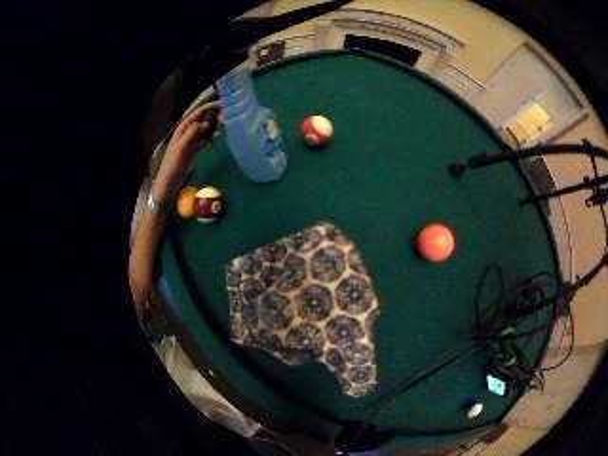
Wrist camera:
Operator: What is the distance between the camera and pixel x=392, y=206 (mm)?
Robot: 245 mm from the camera.
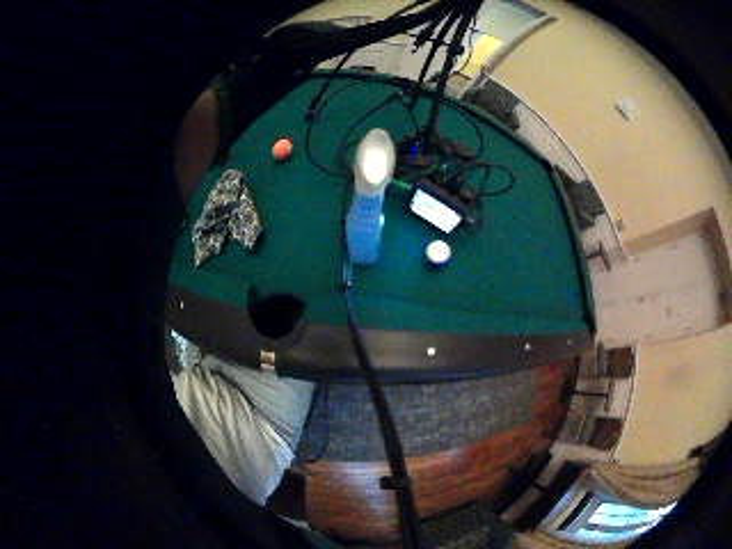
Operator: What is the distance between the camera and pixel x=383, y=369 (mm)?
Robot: 277 mm from the camera.
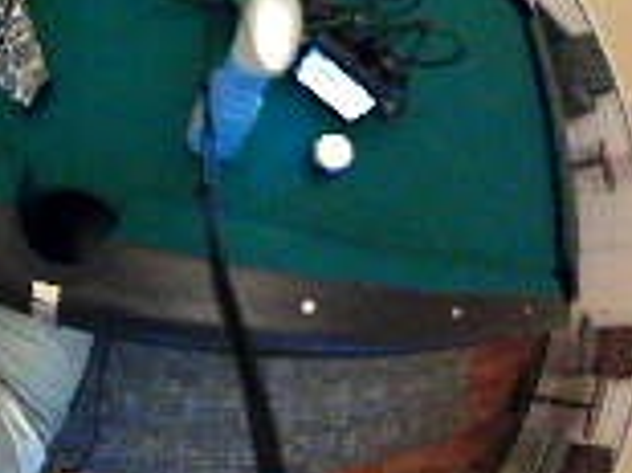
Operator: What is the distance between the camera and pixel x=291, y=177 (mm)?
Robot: 410 mm from the camera.
